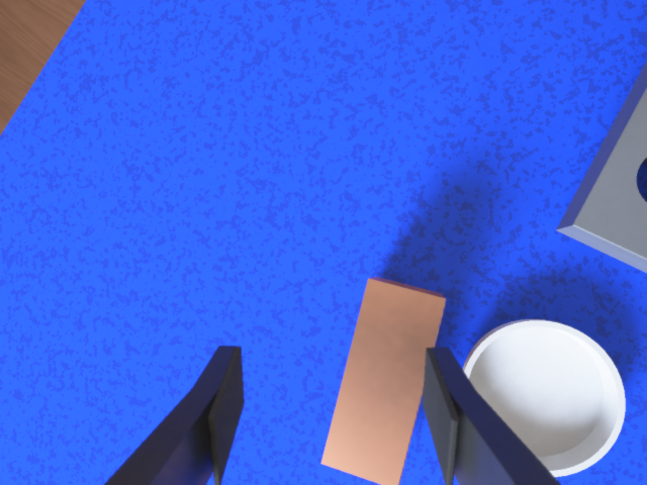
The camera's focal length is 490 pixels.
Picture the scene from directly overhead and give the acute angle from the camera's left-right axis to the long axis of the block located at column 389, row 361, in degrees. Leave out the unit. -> 75
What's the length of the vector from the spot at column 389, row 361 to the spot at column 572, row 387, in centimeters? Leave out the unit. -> 9.5
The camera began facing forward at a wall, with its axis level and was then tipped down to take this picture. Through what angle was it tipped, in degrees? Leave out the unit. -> 79
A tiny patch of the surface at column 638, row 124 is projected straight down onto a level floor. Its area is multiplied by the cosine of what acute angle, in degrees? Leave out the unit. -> 0
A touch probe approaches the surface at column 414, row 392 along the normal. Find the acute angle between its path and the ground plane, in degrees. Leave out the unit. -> 90
